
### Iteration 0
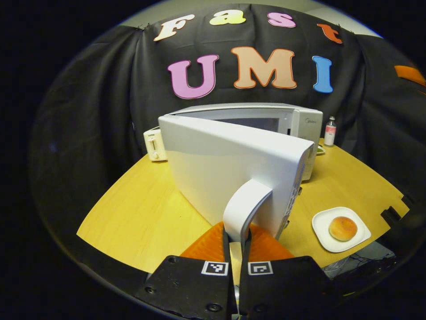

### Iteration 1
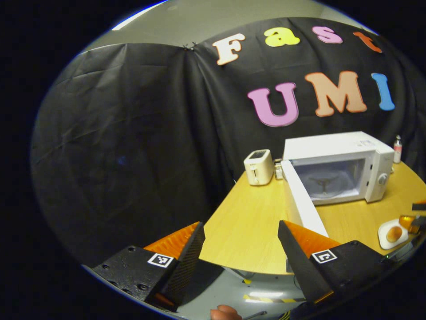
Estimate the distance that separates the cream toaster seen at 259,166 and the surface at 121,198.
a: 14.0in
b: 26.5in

b

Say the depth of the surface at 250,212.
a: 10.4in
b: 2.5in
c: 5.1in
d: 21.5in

d

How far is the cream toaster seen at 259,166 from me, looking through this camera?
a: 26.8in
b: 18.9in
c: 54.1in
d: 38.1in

a

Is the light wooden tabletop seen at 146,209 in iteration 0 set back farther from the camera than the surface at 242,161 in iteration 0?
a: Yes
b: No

a

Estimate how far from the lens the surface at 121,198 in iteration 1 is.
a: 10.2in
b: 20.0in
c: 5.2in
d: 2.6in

b

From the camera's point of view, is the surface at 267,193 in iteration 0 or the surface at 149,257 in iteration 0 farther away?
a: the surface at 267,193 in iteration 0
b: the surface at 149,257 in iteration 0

b

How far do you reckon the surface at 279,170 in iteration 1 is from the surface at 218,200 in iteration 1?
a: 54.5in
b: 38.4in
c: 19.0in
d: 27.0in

c

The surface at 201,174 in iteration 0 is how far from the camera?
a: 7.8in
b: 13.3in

a

